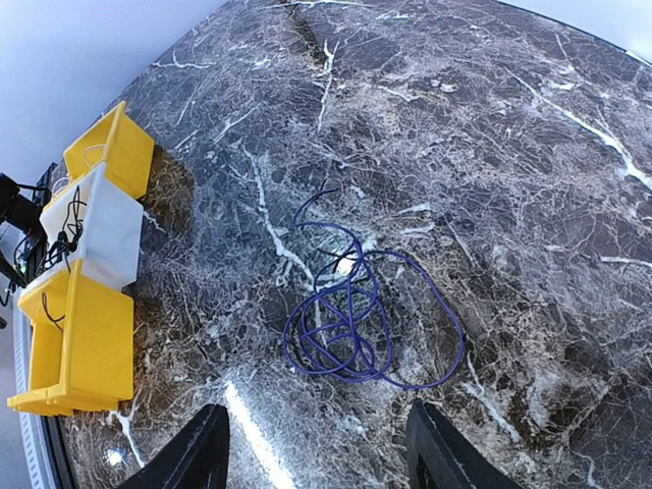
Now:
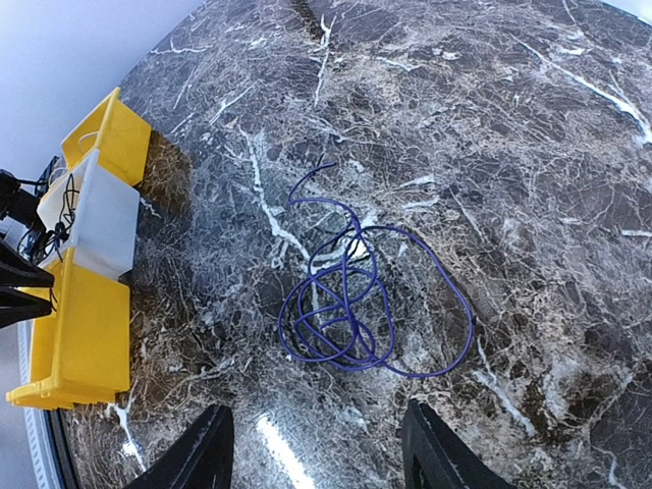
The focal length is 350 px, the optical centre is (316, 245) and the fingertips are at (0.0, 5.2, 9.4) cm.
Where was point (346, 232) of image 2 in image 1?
[348, 255]
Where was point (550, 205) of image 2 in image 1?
[536, 233]
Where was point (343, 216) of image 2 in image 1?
[344, 239]
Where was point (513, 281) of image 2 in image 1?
[501, 302]
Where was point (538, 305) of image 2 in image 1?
[522, 324]
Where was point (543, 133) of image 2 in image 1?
[532, 166]
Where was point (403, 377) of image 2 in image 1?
[400, 388]
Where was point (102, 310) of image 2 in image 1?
[106, 320]
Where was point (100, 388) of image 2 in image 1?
[103, 396]
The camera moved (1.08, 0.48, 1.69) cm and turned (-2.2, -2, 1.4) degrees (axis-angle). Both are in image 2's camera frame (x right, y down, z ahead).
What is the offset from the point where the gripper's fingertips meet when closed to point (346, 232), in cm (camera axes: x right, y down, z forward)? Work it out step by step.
Match in image 1: (348, 255)
Lens distortion: small
Corrected for the turn = (348, 255) rotated by (2.2, 2, -1.4) degrees = (360, 241)
Parallax in x = 360 - 346 = 14 px
Pixels from centre = 360 - 316 = 44 px
Depth = (focal length * move right - pixels from centre * move ahead) / parallax = (350 * 1.08 - 44 * 1.69) / 14 = (378 - 74.36) / 14 = 303.64 / 14 = 21.7 cm
Right of the camera = (x - centre x) * depth / focal length = (346 - 316) * 21.7 / 350 = 1.9 cm
Down from the camera = (y - centre y) * depth / focal length = (232 - 245) * 21.7 / 350 = -0.8 cm
From the fingertips = (right, down, depth) - fingertips = (1.9, -0.8, 21.7) - (0.0, 5.2, 9.4) = (1.9, -6.0, 12.3) cm
Between the fingers? no
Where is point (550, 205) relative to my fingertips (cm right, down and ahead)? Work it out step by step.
Match in image 1: (536, 233)
Lens distortion: too large to triangulate
Depth by eye ~ 17.1 cm
Right of the camera ~ 13.6 cm
Down from the camera ~ -2.3 cm
From the fingertips = (right, down, depth) - fingertips = (13.6, -2.3, 17.1) - (0.0, 5.2, 9.4) = (13.6, -7.5, 7.7) cm
Between the fingers? no
